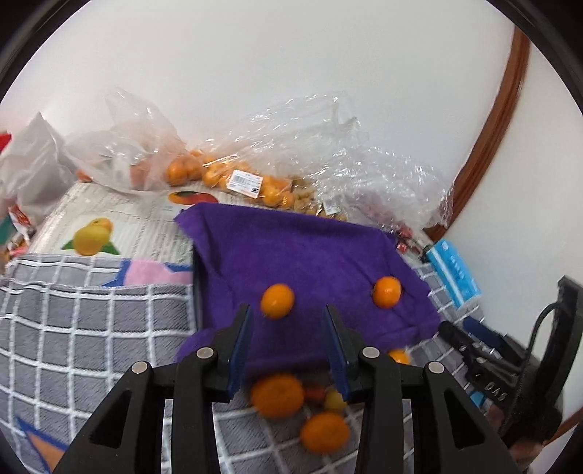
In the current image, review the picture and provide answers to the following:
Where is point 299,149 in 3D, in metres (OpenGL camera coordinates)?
(0.022, 0.188, -0.373)

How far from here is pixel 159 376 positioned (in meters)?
0.06

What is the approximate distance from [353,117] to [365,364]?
47.6 centimetres

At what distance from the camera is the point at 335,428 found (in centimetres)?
13.5

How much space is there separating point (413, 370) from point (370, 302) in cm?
23.5

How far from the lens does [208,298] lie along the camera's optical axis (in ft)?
0.68

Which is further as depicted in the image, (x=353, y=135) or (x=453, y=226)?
(x=453, y=226)

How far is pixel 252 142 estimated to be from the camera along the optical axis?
13.42 inches

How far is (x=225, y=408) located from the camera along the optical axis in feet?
0.47

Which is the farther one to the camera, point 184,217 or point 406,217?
point 406,217

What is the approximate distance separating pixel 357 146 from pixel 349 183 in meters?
0.09

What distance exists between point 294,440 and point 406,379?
138 mm

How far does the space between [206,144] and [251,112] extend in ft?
0.34

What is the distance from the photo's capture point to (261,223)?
303 mm

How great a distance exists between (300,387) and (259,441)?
59 mm

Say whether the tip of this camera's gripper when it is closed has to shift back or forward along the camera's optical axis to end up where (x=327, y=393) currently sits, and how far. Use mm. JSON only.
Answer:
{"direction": "forward", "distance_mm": 39}

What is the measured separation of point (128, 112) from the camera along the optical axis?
0.17 meters

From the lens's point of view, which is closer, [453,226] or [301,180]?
[301,180]

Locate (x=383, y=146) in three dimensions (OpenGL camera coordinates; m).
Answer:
(0.228, 0.256, -0.454)

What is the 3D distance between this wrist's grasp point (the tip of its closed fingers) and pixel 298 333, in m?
0.10

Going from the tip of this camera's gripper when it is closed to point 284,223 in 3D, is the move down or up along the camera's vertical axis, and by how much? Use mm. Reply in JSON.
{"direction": "up", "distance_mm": 78}

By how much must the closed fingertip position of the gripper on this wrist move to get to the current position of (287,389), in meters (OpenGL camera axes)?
(0.000, -0.071, -0.020)

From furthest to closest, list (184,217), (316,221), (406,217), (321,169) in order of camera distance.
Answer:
1. (406,217)
2. (321,169)
3. (316,221)
4. (184,217)

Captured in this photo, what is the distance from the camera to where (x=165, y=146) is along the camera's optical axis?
0.26 metres

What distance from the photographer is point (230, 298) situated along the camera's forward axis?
0.22 metres

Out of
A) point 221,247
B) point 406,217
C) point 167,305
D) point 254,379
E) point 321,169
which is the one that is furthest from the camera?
point 406,217

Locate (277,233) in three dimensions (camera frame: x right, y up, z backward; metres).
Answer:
(-0.015, 0.028, -0.317)
